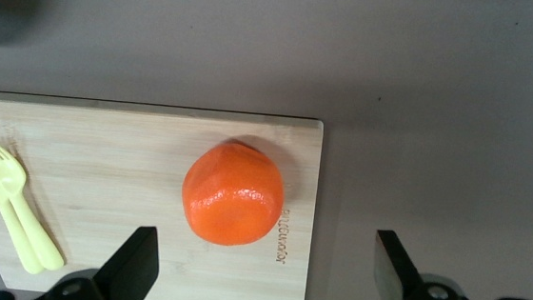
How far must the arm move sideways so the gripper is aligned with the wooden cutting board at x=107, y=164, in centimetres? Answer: left by 14.7 cm
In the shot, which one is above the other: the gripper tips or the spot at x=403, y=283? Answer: the gripper tips
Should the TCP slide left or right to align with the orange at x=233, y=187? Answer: left
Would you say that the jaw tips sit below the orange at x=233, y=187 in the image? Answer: yes
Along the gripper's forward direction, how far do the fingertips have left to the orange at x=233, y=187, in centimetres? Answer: 8.6 cm
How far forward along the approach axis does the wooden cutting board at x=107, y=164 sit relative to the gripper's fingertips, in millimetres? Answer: 150 mm
